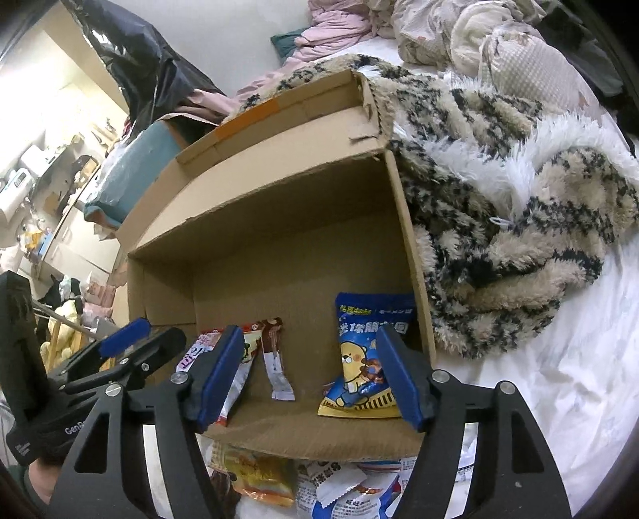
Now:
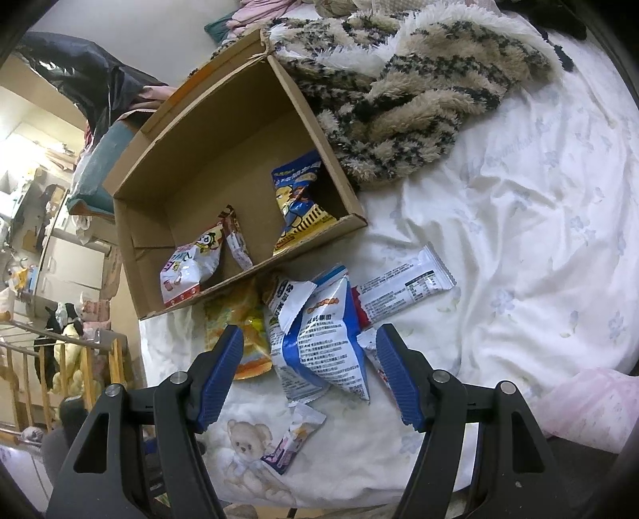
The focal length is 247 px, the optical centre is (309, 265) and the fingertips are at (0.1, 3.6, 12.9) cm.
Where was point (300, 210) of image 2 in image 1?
[370, 392]
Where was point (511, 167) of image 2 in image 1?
[585, 358]
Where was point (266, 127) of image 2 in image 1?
[341, 225]
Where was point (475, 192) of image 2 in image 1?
[544, 380]
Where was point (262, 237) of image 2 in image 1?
[309, 371]
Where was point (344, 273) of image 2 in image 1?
[396, 467]
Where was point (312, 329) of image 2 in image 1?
[350, 510]
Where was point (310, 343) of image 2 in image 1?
[344, 518]
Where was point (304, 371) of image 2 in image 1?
out of view
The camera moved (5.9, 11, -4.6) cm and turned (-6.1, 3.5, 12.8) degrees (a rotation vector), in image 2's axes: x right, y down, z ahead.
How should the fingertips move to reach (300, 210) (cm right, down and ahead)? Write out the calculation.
In image 1: (370, 392)
Lens distortion: too large to triangulate
Depth ~ 21.2 cm
Right of the camera = (x - centre x) * depth / focal length = (300 - 309) * 21.2 / 247 = -0.8 cm
Down from the camera = (y - centre y) * depth / focal length = (210 - 265) * 21.2 / 247 = -4.7 cm
Offset = (right, down, depth) - fingertips = (-0.8, -4.7, 21.2) - (0.1, 3.6, 12.9) = (-0.9, -8.3, 8.3) cm
Between the fingers? no
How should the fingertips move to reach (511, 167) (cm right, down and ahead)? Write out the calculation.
In image 1: (585, 358)
Lens distortion: too large to triangulate
Depth ~ 16.0 cm
Right of the camera ~ 19.0 cm
Down from the camera ~ -9.3 cm
Offset = (right, down, depth) - fingertips = (19.0, -9.3, 16.0) - (0.1, 3.6, 12.9) = (18.9, -12.9, 3.1) cm
Between the fingers? no
